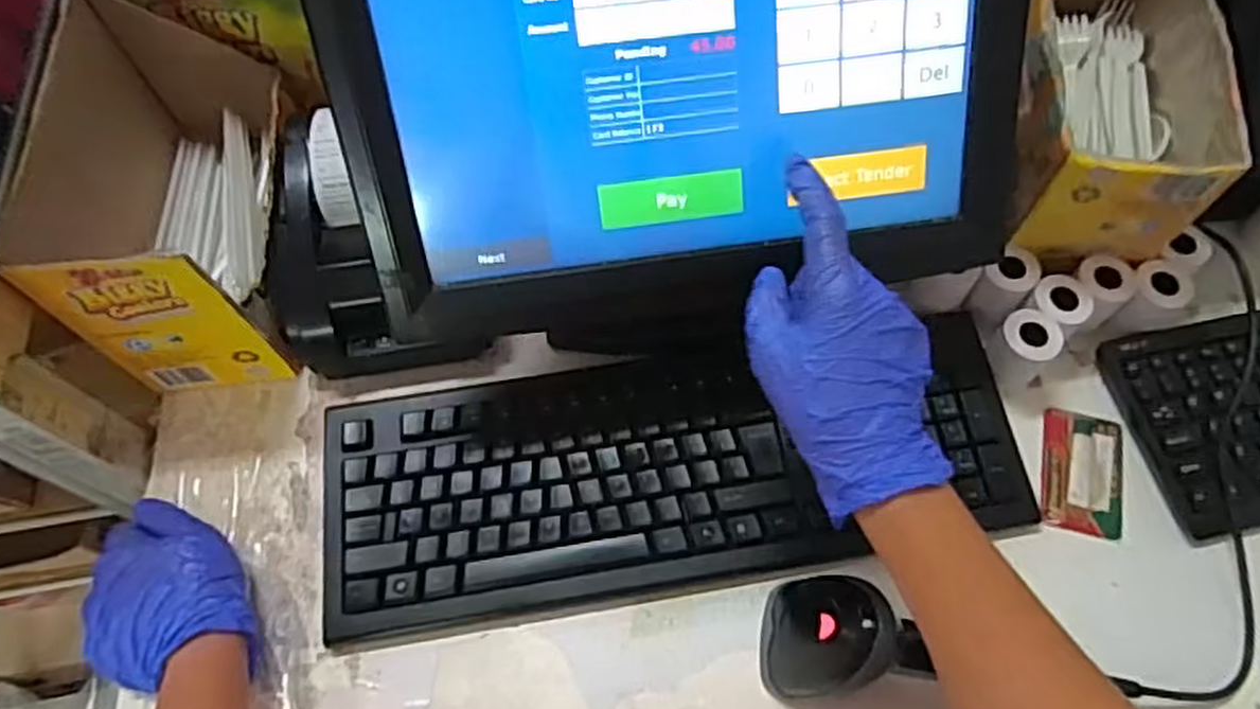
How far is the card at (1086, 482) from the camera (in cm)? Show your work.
Endpoints: (1083, 415), (1080, 534)
Actual size ~ 8.1 cm
Apparent size = sqrt((1083 - 1080)**2 + (534 - 415)**2) = 119 px
Focal length ~ 810 px
Distance from the camera = focal length * actual size / apparent size = 810 * 8.1 / 119 = 55.1 cm
